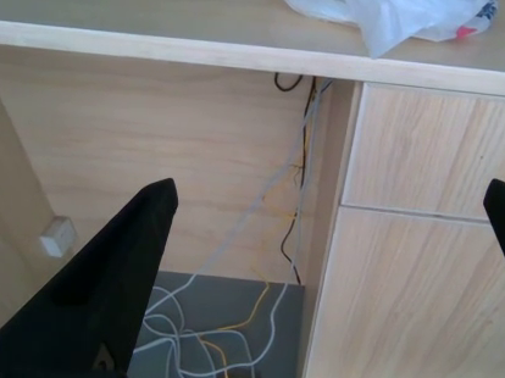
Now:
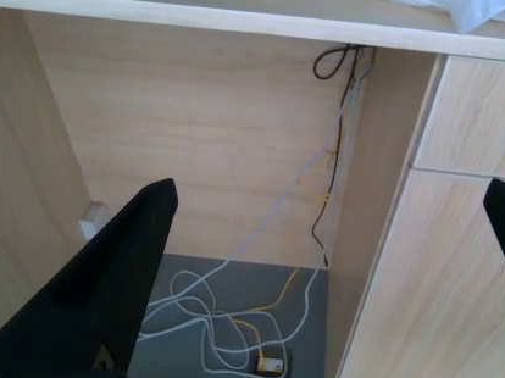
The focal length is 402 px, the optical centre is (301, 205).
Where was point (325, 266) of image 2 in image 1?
[297, 282]
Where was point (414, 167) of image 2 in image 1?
[342, 204]
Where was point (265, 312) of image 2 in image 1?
[235, 331]
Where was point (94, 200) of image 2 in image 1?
[57, 215]
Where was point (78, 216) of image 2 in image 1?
[39, 232]
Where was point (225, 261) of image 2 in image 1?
[194, 276]
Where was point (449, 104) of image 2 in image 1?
[373, 136]
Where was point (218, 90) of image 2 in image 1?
[176, 102]
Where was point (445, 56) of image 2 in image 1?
[361, 83]
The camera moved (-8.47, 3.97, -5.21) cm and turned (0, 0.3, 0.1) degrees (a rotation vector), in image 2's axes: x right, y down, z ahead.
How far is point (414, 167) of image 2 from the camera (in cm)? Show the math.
Same point in image 1: (342, 204)
Lens distortion: small
With the camera's turn undone = (342, 204) rotated by (0, -0.3, -0.1) degrees = (340, 204)
Shift in x = 340 - 414 = -74 px
Pixels from centre = 340 - 301 = 39 px
Depth = (focal length * move right - pixels from centre * move ahead) / shift = (402 * (-8.47) - 39 * (-5.21)) / (-74) = (-3404.94 - (-203.19)) / (-74) = -3201.75 / (-74) = 43.3 cm
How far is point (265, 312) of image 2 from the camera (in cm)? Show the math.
Same point in image 1: (235, 331)
Lens distortion: small
With the camera's turn undone = (235, 331) rotated by (0, -0.3, -0.1) degrees = (233, 331)
Shift in x = 233 - 265 = -32 px
Pixels from centre = 233 - 301 = -68 px
Depth = (focal length * move right - pixels from centre * move ahead) / shift = (402 * (-8.47) - (-68) * (-5.21)) / (-32) = (-3404.94 - 354.28) / (-32) = -3759.22 / (-32) = 117.5 cm
